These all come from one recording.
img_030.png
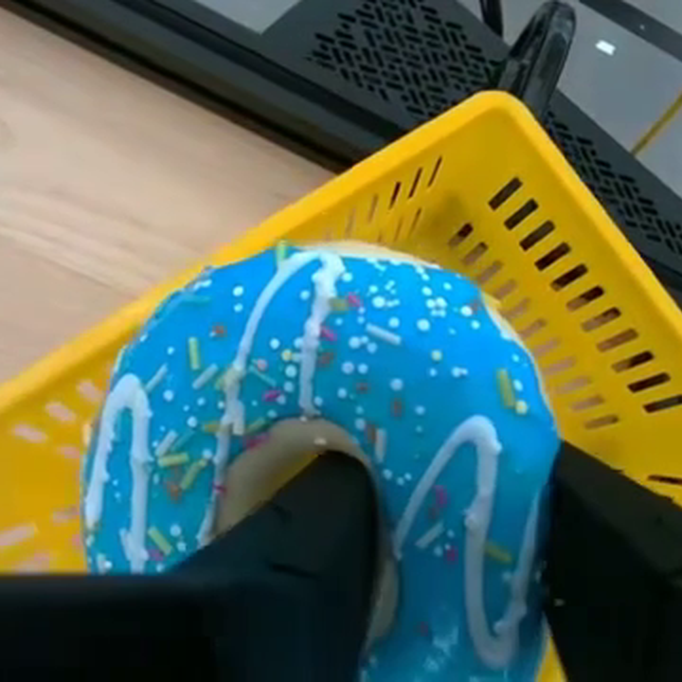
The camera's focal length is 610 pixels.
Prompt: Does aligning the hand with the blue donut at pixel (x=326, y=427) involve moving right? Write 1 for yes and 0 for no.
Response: 0

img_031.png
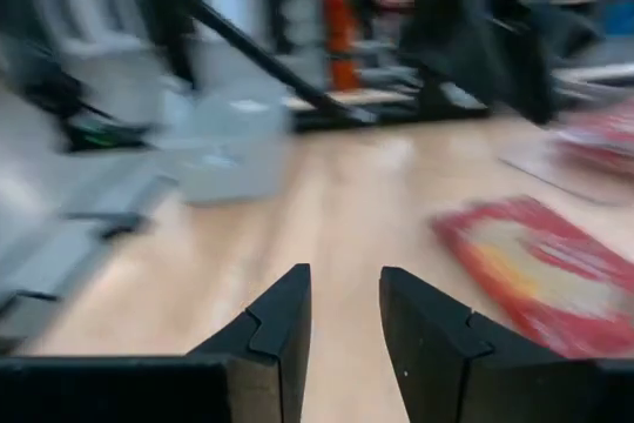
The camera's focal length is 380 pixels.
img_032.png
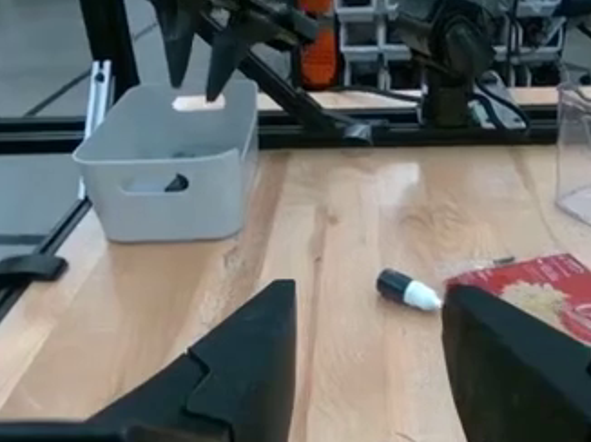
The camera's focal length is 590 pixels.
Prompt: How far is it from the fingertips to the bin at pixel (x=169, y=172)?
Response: 38.4 cm, roughly.

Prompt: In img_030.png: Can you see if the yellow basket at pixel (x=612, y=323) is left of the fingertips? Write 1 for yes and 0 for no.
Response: 0

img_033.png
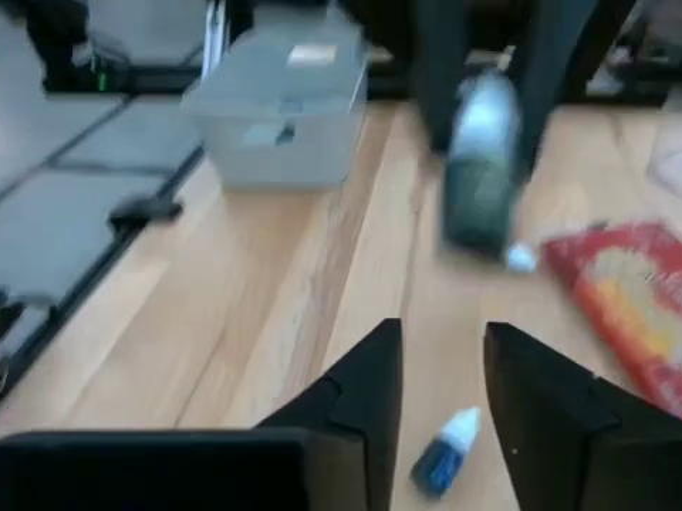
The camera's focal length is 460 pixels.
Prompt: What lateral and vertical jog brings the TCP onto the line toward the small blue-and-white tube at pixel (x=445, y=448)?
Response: Correction is 1.3 cm right and 11.0 cm down.

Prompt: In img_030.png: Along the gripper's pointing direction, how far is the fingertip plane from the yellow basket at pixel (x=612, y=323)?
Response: I'd say 6.0 cm.

